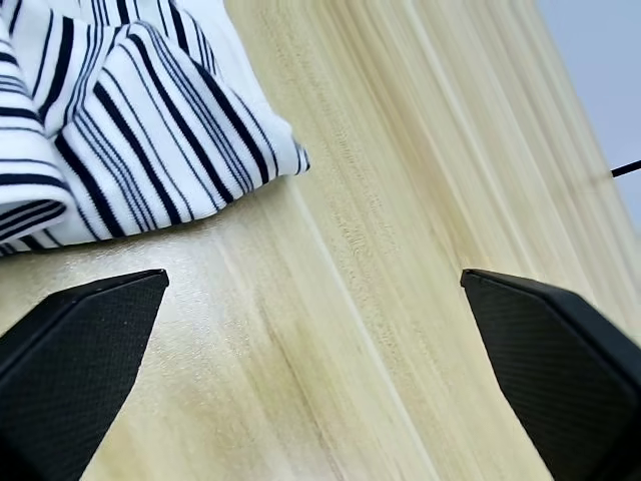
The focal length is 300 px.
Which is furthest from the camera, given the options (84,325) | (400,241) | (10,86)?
(400,241)

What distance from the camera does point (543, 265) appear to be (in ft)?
0.997

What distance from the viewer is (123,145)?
0.113 meters

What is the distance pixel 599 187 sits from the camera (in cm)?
52.2

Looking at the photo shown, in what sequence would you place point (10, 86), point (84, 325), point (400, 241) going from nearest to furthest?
point (84, 325)
point (10, 86)
point (400, 241)

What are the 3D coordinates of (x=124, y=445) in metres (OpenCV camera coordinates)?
(-0.059, 0.057, 0.093)

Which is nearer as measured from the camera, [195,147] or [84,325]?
[84,325]

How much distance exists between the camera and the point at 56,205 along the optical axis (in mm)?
97

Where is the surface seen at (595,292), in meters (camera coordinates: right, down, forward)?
(0.340, 0.042, 0.373)

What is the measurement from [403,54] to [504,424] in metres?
0.290

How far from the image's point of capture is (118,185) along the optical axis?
0.109 metres

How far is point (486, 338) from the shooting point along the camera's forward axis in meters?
0.086

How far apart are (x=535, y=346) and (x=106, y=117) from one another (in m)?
0.150

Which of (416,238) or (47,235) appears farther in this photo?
(416,238)

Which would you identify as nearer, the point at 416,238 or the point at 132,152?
the point at 132,152

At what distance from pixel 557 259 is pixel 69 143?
412 millimetres

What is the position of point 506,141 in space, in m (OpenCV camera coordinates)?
(0.203, -0.126, 0.331)

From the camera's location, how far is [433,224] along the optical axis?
217mm

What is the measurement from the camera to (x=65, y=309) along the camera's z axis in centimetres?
6.0

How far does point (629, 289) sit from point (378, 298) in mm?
553

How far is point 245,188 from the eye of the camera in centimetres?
13.7

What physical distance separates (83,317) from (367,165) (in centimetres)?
16.9

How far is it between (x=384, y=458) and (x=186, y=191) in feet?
0.497
